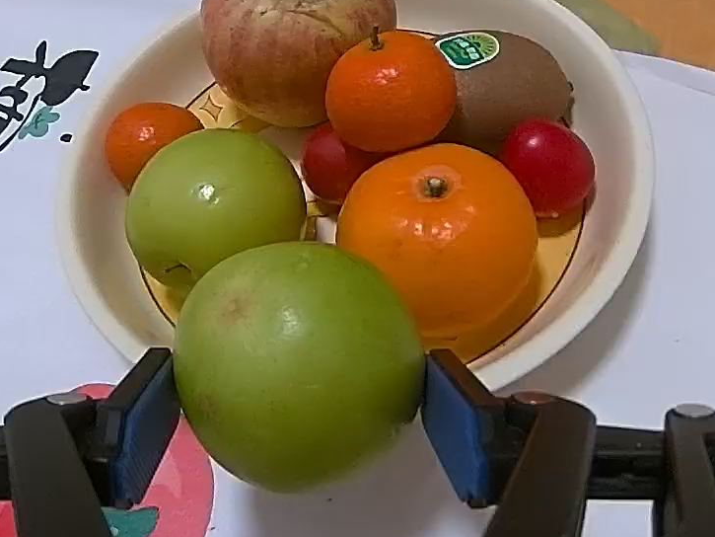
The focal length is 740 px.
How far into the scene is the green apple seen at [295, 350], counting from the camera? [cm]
Maybe 12.0 cm.
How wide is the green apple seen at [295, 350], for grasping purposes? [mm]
Approximately 44 mm.
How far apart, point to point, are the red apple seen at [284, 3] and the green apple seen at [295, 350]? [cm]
I get 14.7 cm.
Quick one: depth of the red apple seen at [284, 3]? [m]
Roughly 0.237 m.
